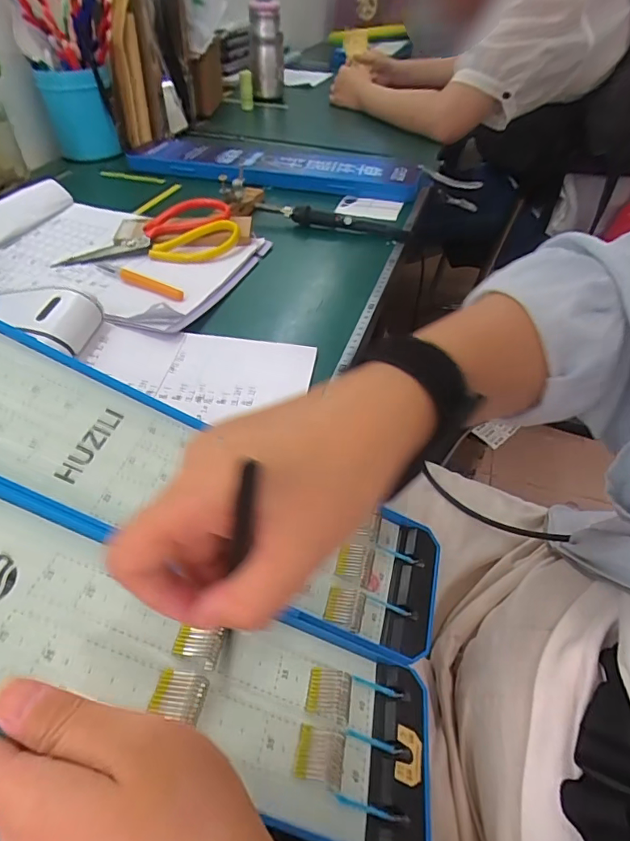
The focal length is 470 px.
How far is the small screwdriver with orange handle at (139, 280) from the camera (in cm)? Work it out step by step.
Edges: (96, 264), (184, 296)
Physical span: about 9.7 cm
Span in the image = sqrt((184 - 96)^2 + (296 - 264)^2) = 94 px
Depth = focal length * physical span / span in the image = 470 * 9.7 / 94 = 48.5 cm
